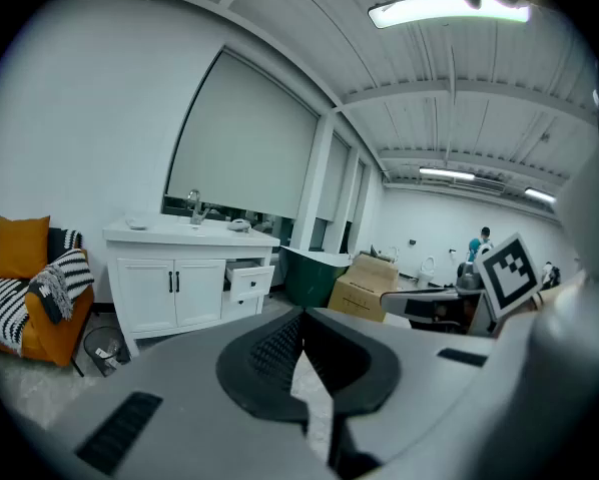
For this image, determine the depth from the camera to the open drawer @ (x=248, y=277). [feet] 2.9 feet.
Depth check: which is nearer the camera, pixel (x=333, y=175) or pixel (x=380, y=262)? Pixel (x=380, y=262).
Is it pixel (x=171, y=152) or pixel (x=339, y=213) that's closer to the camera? Pixel (x=171, y=152).
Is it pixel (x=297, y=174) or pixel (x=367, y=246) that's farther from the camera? Pixel (x=367, y=246).
